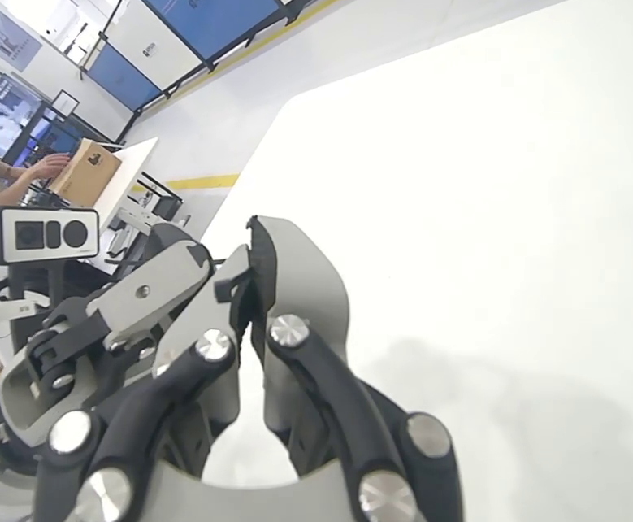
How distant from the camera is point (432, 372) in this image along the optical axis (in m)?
0.283

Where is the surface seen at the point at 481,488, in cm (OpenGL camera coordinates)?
(9.3, -13.1, -23.3)

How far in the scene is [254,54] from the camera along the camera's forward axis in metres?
2.858

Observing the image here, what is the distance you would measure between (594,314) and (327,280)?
0.709 ft

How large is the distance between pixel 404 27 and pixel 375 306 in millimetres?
1837

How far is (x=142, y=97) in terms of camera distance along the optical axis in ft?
14.349

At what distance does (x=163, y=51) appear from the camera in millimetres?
3560

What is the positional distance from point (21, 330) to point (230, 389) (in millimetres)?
183

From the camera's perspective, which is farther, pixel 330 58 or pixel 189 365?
pixel 330 58

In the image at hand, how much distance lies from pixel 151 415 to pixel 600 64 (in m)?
0.408

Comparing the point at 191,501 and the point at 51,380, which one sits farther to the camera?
the point at 51,380

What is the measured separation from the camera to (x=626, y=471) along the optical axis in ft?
0.680

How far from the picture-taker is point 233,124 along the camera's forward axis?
8.075 ft

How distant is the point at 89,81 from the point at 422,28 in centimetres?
436.1

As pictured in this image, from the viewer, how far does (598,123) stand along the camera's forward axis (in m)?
0.304

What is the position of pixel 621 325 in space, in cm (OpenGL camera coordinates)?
(16.8, -3.6, -23.7)

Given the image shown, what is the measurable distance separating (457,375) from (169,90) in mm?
4713

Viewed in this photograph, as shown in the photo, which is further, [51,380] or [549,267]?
[549,267]

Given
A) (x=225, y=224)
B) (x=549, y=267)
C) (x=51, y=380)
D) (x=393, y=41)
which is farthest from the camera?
(x=393, y=41)

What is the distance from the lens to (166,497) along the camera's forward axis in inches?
2.33

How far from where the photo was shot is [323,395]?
0.255ft

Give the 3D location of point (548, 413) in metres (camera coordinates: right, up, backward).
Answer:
(0.129, -0.086, -0.235)

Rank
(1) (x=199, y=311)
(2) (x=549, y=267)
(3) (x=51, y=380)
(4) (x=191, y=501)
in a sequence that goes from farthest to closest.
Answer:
(2) (x=549, y=267)
(3) (x=51, y=380)
(1) (x=199, y=311)
(4) (x=191, y=501)
